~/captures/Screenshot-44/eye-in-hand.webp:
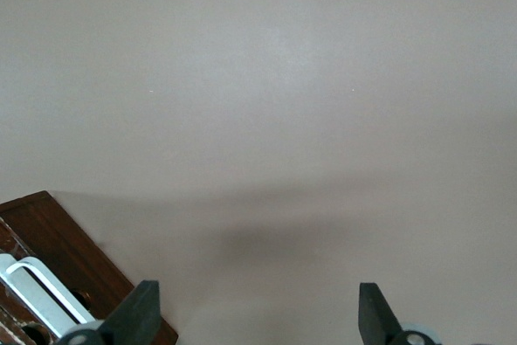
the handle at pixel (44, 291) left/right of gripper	left
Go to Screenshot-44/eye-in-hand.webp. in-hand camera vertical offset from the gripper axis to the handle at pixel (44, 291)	down 16.3 centimeters
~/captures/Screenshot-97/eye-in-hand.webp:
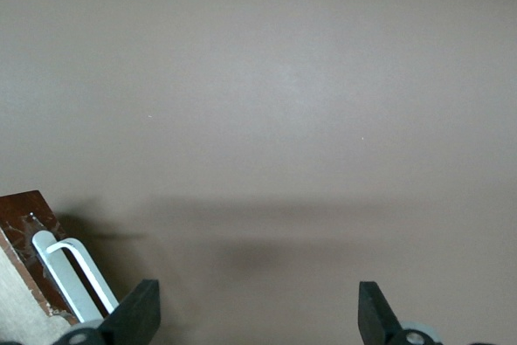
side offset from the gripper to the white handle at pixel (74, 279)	left 22.8 centimeters
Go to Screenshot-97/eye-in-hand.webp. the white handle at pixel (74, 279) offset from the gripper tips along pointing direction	21.2 centimeters
